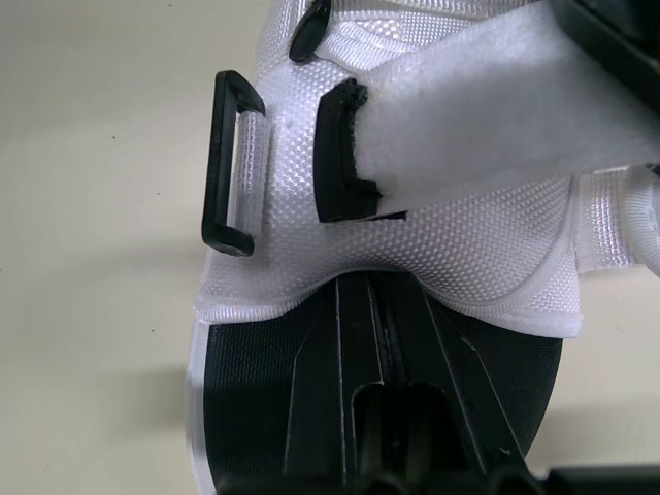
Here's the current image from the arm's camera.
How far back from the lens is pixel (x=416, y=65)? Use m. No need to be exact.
0.06
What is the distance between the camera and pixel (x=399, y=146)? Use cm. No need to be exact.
7
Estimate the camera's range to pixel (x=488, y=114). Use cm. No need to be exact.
6
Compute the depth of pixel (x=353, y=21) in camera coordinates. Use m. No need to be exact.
0.09
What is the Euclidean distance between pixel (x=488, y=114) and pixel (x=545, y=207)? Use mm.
41
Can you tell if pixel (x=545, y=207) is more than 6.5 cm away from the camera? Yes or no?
Yes.
